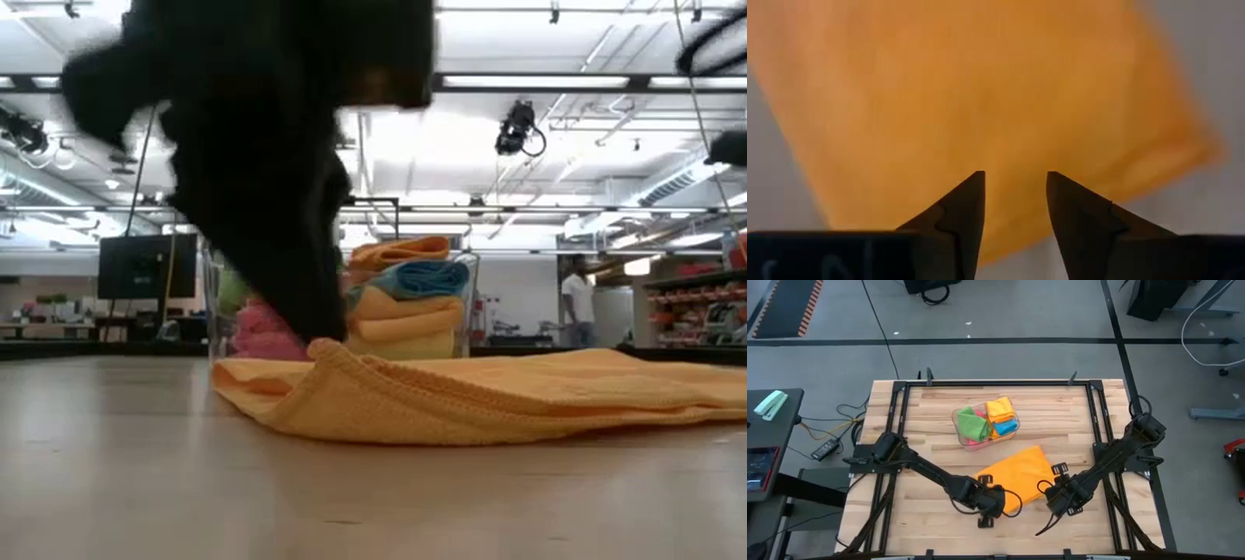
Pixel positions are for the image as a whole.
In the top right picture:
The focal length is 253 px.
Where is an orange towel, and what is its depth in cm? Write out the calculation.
Location: (981, 102)
Edge pixels: (783, 132), (1209, 132)
Size in pixels = 1209 - 783 = 426 px
True size ~ 22.7 cm
Distance = focal length * true size / size in pixels = 253 * 22.7 / 426 = 13.5 cm
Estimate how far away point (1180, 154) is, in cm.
12.1
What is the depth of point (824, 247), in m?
0.035
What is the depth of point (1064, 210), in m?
0.088
